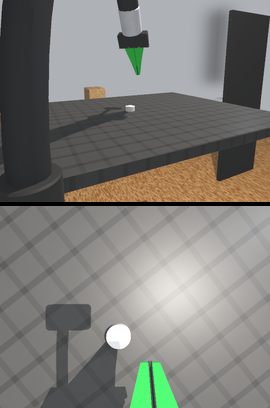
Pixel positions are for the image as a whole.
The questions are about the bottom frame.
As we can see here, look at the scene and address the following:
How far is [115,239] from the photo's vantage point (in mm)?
261

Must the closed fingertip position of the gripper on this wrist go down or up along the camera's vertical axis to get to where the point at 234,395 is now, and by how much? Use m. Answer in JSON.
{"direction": "down", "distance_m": 0.098}

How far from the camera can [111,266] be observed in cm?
26.1

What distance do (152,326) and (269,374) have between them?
0.202 metres

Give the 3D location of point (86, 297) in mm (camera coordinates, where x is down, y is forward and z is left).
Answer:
(-14, 262, 74)

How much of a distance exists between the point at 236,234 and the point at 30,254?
1.036 feet

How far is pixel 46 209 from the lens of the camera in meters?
0.256

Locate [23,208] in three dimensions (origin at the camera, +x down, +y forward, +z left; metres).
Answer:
(-0.147, 0.255, 0.166)

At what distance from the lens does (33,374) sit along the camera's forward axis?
10.34 inches

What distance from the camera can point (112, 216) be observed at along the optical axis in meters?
0.259

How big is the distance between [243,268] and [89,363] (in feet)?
0.921

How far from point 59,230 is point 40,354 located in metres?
0.190

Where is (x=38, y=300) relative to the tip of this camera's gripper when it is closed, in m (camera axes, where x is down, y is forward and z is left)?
(-0.054, 0.132, 0.157)

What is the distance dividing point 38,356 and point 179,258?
264mm

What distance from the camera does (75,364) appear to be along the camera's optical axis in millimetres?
264

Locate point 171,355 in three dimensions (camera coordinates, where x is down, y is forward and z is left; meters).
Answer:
(0.075, 0.268, -0.058)

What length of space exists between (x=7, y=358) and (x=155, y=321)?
23.3 centimetres

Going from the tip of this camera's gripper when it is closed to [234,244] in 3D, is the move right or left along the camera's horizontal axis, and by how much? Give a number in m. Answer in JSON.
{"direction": "right", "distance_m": 0.143}

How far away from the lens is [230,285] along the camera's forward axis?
0.268 m

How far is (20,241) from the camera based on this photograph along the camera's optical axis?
10.10 inches

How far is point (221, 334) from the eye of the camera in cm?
26.9

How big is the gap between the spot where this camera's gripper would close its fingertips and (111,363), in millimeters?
153
